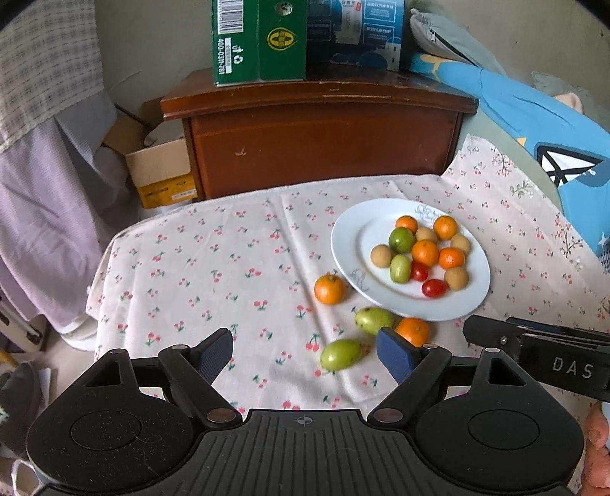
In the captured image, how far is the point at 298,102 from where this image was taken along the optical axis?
12.70 inches

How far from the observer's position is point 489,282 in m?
0.289

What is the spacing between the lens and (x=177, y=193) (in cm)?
52.1

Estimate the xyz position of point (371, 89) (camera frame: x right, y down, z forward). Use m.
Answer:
(0.090, -0.236, 0.327)

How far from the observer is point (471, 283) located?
0.292 meters

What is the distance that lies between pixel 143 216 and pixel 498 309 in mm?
637

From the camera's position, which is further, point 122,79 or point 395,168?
point 122,79

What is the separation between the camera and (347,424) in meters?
0.057

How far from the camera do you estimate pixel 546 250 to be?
0.993 feet

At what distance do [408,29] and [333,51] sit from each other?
0.184 meters

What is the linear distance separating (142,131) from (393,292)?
0.687 m

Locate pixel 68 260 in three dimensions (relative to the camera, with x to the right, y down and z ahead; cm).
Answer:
(-45.5, -0.7, 40.7)

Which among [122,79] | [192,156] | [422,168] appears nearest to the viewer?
[192,156]

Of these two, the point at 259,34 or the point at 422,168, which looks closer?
the point at 259,34

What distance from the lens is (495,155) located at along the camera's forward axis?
362 millimetres

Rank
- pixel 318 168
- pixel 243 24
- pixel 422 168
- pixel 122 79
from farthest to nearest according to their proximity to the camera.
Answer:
pixel 122 79 → pixel 422 168 → pixel 318 168 → pixel 243 24

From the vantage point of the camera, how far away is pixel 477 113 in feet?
1.254

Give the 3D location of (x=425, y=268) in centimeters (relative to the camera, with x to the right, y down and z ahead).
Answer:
(13.2, 0.5, 29.4)

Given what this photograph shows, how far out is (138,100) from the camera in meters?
0.568

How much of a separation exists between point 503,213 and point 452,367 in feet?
1.356

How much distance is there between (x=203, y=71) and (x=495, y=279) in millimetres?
679

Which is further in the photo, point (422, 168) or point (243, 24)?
point (422, 168)

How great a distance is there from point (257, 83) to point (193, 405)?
0.351m
